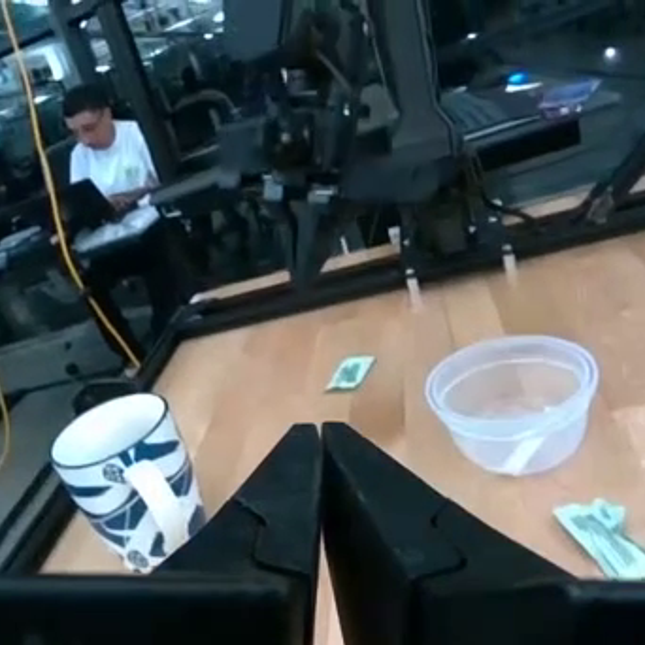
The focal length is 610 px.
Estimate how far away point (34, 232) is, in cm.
235.1
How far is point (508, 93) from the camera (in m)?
1.150
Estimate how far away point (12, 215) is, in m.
2.382
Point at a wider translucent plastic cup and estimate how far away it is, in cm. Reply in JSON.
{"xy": [512, 387], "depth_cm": 44.0}
